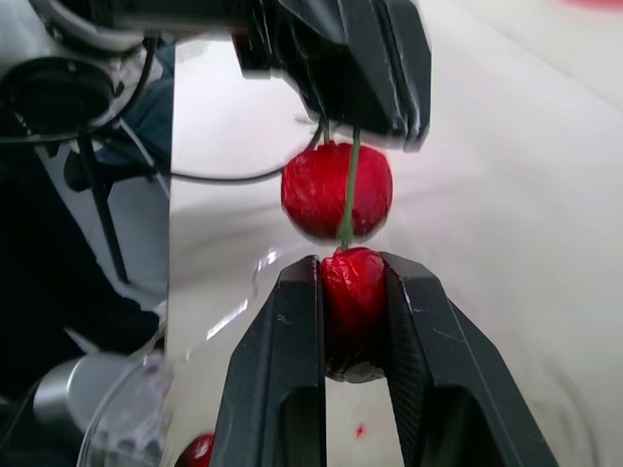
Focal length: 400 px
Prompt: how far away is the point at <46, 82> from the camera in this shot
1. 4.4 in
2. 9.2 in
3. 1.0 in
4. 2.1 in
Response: 2.

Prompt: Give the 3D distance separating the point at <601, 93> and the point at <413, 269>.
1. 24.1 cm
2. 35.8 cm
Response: 2.

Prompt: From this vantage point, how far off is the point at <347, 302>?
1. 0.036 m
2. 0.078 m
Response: 2.

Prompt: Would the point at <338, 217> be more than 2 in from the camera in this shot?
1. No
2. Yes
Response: 2.

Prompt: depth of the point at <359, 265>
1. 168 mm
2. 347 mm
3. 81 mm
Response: 3.

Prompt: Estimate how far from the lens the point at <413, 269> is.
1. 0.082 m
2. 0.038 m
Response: 1.

